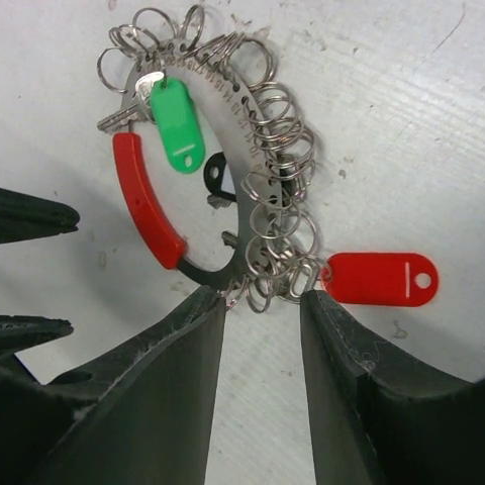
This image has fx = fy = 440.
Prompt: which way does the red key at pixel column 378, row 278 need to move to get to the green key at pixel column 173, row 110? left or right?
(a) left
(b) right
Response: a

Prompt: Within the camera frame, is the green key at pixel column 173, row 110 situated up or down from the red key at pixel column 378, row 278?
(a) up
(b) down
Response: a

